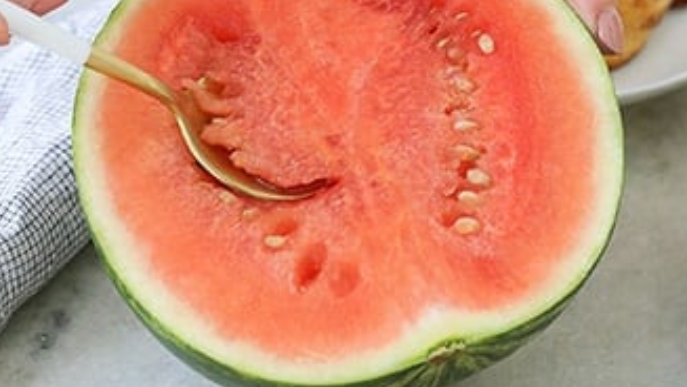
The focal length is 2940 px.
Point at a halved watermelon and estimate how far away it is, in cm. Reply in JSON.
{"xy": [393, 148], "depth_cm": 89.5}
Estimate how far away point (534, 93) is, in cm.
89.6
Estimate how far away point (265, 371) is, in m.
0.834
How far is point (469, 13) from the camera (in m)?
0.918
